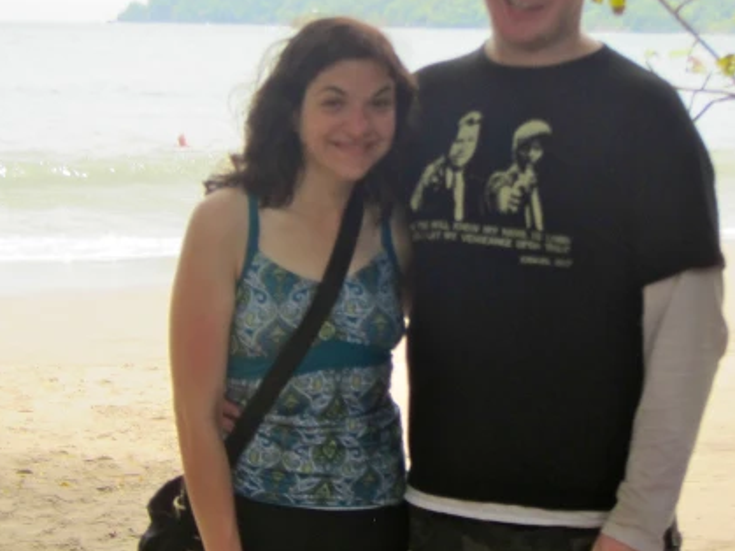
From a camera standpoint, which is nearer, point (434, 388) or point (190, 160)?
point (434, 388)

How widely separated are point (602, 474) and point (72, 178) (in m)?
21.1

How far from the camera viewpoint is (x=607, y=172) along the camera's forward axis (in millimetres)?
2321

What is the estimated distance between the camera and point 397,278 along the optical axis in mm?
2569

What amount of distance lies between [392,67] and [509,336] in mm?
530

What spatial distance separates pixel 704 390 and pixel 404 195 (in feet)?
2.09

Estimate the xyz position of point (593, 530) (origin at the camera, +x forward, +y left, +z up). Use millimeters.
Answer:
(2404, -378, -426)

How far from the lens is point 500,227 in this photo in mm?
2384

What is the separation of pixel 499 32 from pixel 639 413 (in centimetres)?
68

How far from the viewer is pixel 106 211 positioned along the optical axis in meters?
19.2

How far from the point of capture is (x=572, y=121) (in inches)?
92.5

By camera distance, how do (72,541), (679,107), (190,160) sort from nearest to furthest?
(679,107) → (72,541) → (190,160)

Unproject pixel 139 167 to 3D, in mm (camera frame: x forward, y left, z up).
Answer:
(24042, 3775, 1797)

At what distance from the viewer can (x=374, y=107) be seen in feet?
8.28

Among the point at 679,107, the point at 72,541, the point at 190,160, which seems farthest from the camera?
the point at 190,160

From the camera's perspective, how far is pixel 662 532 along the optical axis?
2.34 meters

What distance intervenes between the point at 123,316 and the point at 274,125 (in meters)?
8.18

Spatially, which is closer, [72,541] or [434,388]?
[434,388]

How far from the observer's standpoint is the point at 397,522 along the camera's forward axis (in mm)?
2545

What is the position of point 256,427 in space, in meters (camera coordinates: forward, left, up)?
(2.46, 0.19, -0.26)

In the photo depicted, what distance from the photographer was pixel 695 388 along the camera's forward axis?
2.32 meters

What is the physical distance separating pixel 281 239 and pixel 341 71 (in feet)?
1.04
